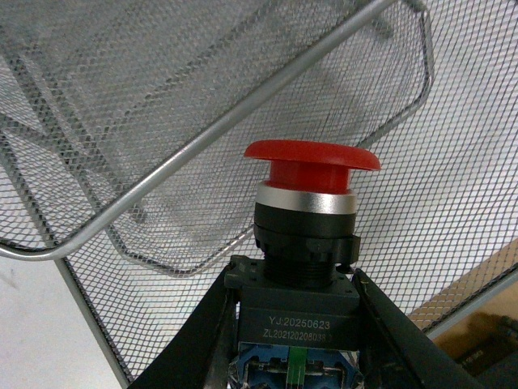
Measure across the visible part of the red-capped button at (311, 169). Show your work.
Actual size ~ 1.3 cm
Edge pixels: (309, 191), (314, 142)
Size in pixels = sqrt((314 - 309)**2 + (191 - 142)**2) = 49 px
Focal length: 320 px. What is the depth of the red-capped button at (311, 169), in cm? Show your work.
Depth = focal length * actual size / size in pixels = 320 * 1.3 / 49 = 8.5 cm
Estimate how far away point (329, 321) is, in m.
0.083
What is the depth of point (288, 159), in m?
0.081
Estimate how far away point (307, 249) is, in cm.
8.4
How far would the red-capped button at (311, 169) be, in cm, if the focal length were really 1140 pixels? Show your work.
Depth = focal length * actual size / size in pixels = 1140 * 1.3 / 49 = 30.2 cm
